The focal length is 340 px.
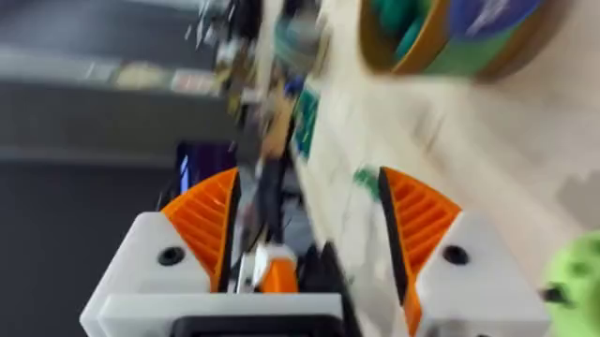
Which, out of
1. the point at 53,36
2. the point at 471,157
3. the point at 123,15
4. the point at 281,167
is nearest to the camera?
the point at 471,157

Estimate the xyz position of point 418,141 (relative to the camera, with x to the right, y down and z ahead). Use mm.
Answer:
(134, -26, 402)

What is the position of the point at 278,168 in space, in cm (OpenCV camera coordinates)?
(-7.8, 1.7, 107.0)

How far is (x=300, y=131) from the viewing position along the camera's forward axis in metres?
0.887

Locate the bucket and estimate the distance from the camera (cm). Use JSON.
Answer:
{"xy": [450, 37], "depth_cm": 23.6}

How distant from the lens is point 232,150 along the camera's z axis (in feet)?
6.759

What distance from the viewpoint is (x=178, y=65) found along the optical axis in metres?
3.734

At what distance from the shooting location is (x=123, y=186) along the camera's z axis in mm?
2781

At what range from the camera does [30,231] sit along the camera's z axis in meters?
2.342

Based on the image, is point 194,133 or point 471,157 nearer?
point 471,157

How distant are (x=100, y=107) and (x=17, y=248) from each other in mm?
1375

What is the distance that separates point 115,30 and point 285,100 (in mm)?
3031

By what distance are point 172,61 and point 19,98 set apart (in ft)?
4.627

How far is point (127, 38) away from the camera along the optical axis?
3677 mm

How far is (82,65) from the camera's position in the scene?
3200 millimetres

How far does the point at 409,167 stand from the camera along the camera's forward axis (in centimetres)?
41.5

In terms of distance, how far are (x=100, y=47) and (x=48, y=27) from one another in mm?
490

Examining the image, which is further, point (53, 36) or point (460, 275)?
point (53, 36)
